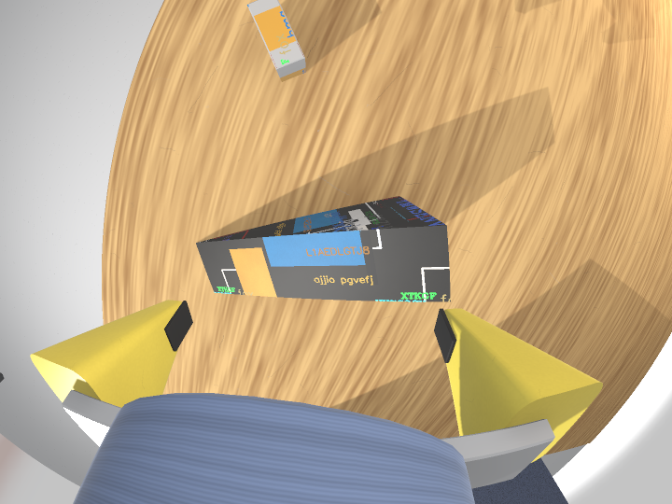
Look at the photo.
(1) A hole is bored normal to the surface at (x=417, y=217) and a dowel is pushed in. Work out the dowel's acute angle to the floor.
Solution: 0 degrees
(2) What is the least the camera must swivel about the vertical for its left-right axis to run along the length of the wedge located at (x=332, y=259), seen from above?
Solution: 12 degrees
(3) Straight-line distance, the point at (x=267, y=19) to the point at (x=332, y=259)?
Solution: 0.17 m
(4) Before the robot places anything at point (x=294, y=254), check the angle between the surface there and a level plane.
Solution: 27 degrees
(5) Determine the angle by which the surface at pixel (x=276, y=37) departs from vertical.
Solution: 90 degrees
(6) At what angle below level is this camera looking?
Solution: 69 degrees
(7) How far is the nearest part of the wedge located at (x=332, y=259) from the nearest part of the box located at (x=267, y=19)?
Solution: 0.11 m
